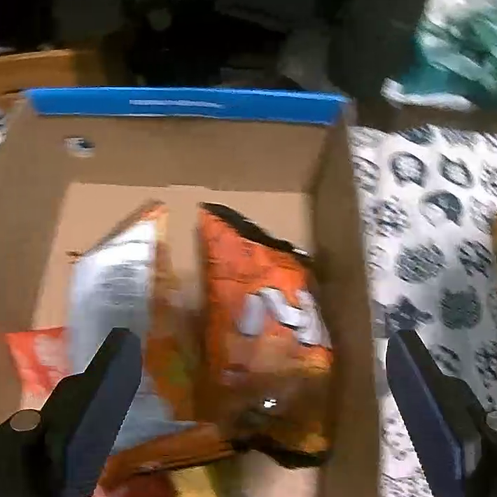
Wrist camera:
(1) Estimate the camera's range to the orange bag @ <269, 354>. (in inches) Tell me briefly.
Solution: The orange bag @ <269, 354> sits 8.8 in from the camera.
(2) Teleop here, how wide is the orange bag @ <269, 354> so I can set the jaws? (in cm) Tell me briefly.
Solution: From the image, the width of the orange bag @ <269, 354> is estimated at 6.9 cm.
